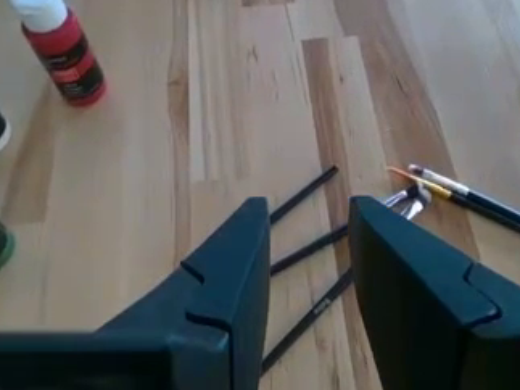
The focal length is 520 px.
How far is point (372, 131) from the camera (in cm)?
36.4
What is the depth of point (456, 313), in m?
0.060
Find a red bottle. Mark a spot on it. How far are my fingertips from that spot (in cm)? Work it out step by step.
Where the fingertips would meet: pixel (319, 214), depth ≈ 10.9 cm
Red bottle: pixel (52, 28), depth ≈ 31.4 cm
Forward = object depth − fingertip depth = 31.4 − 10.9 = 20.5 cm
Right of the fingertips ≈ -14.1 cm
Down from the fingertips ≈ -7.7 cm
Total distance = √(forward² + right² + down²) = √(20.5² + (-14.1)² + (-7.7)²) = 26.0 cm
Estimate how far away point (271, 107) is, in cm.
37.6
